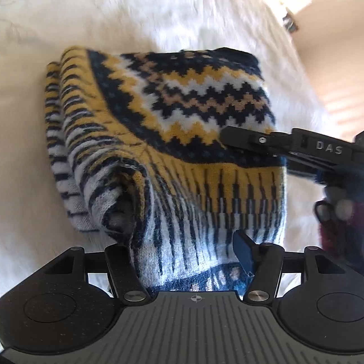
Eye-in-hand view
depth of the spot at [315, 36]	132.6 centimetres
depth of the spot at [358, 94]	110.8 centimetres
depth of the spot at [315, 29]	124.5 centimetres
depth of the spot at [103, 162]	10.4 centimetres
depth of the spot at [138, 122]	15.7 centimetres
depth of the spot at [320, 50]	140.2 centimetres
